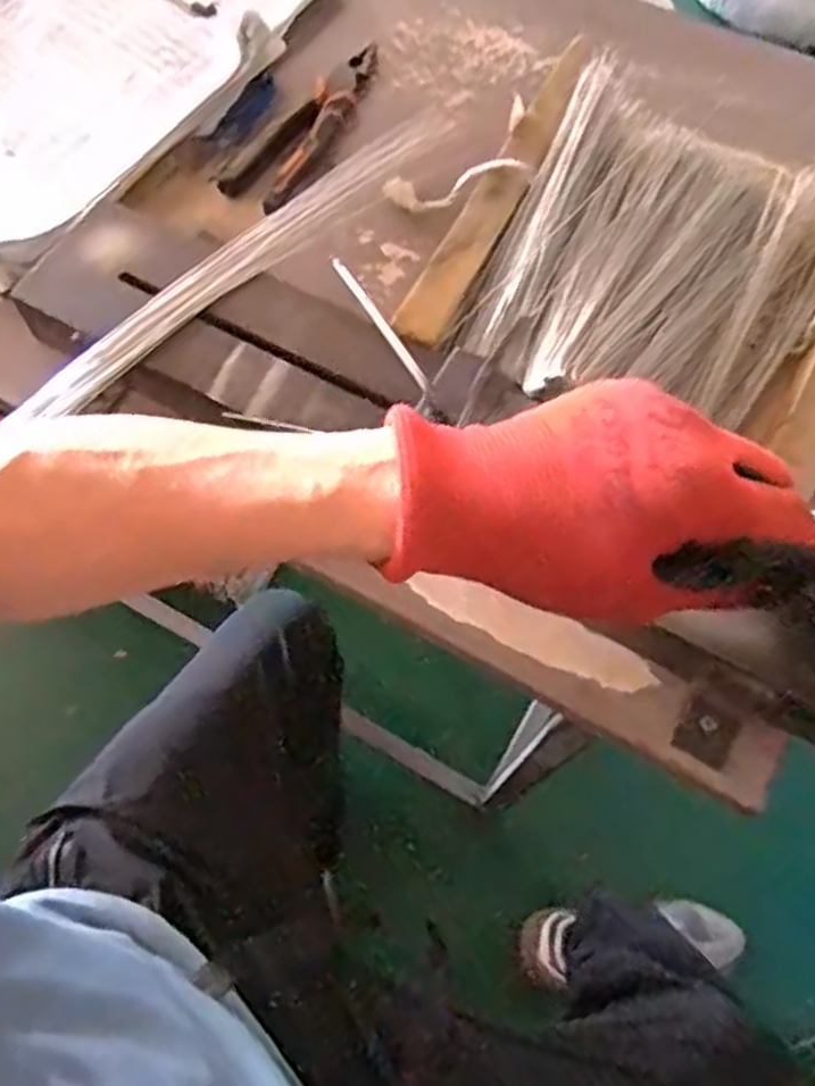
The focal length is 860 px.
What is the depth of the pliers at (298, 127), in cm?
68.1
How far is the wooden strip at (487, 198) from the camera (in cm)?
58.4
